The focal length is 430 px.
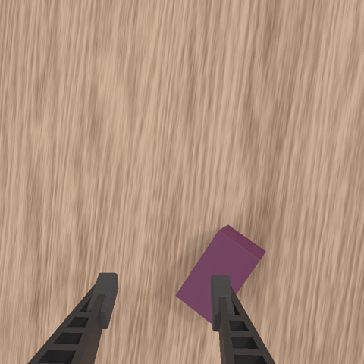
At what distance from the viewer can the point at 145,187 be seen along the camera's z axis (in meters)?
0.28

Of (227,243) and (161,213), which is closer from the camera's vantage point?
(227,243)

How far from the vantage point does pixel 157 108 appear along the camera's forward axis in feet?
0.91

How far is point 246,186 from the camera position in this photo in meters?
0.26

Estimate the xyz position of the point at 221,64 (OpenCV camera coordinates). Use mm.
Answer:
(24, -72, 263)

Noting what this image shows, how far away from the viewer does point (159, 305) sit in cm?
28.1

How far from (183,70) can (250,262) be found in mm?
125

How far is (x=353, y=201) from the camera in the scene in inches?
9.53

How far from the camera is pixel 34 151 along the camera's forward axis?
308 millimetres

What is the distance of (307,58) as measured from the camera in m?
0.25

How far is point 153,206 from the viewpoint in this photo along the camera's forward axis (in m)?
0.28

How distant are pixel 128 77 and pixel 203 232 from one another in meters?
0.11

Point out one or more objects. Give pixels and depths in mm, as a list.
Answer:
- block (220, 261): 241 mm

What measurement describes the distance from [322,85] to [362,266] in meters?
0.10

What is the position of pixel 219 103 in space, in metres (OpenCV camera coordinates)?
(0.023, -0.048, 0.265)

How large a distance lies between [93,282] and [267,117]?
160 mm

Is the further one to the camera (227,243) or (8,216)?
(8,216)

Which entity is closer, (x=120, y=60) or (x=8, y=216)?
(x=120, y=60)
